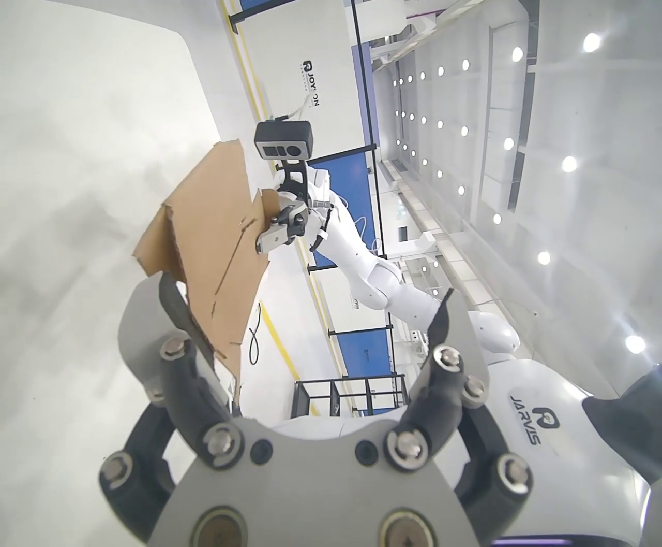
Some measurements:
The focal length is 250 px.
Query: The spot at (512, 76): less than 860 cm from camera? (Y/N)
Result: Y.
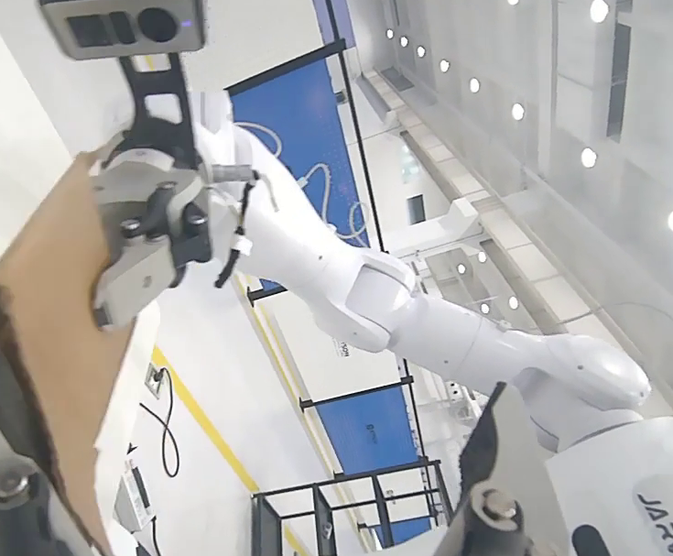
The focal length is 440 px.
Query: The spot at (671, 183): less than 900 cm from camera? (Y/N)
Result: Y.
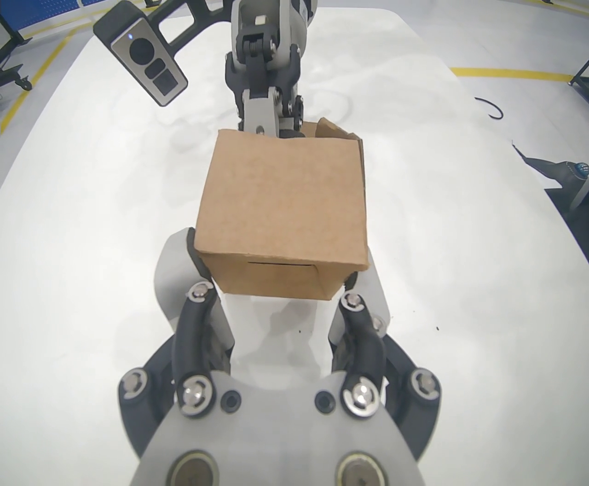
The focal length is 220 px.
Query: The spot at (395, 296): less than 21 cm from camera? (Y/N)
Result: Y.
